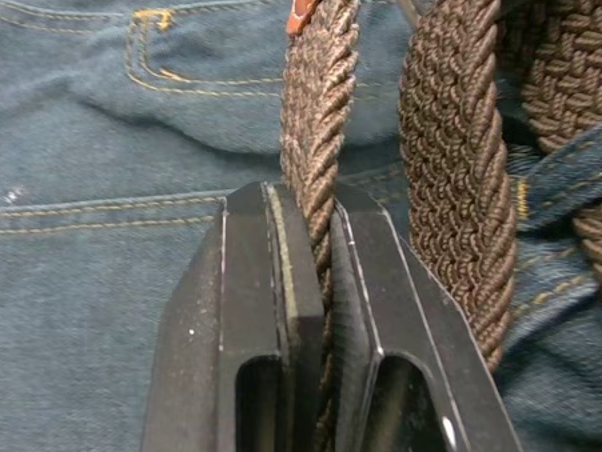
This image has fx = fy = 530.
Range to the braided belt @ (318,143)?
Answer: 8 centimetres.
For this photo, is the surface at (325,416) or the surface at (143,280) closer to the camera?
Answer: The surface at (325,416).
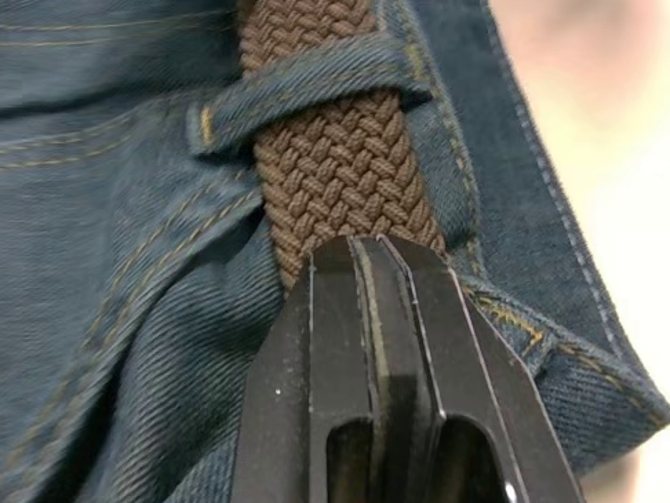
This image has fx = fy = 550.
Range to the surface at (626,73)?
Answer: 17 centimetres.
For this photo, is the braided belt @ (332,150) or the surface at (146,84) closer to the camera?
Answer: The braided belt @ (332,150).
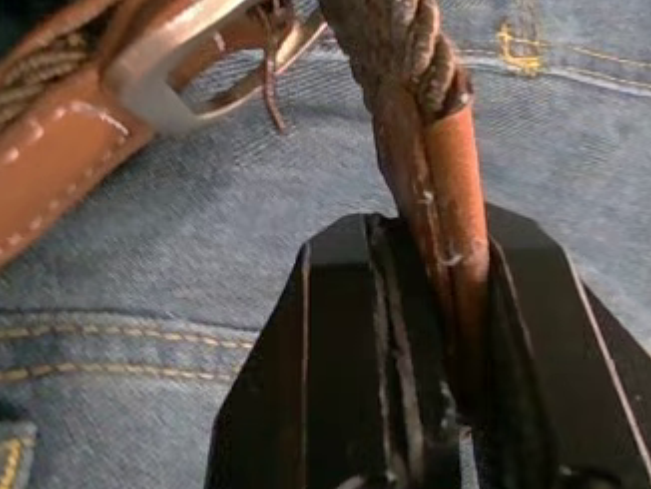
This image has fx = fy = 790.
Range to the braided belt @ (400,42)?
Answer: 7 centimetres.
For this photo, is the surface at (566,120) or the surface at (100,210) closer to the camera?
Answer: The surface at (100,210).
